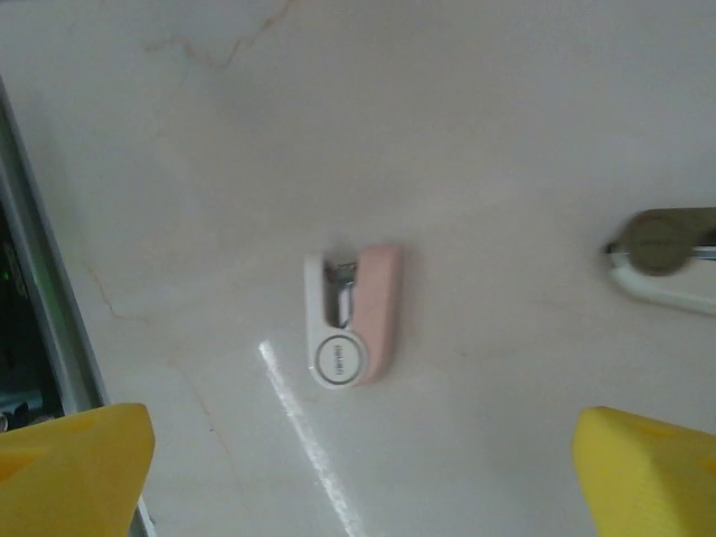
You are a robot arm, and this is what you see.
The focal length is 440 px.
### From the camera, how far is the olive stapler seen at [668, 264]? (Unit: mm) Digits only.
159

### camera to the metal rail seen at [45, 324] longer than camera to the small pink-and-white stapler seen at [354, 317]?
Yes

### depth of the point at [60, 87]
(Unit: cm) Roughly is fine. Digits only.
32

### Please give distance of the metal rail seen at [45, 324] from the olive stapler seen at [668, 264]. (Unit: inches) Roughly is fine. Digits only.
13

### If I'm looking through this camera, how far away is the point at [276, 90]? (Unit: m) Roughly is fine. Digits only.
0.26

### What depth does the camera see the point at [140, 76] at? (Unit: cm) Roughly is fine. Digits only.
30

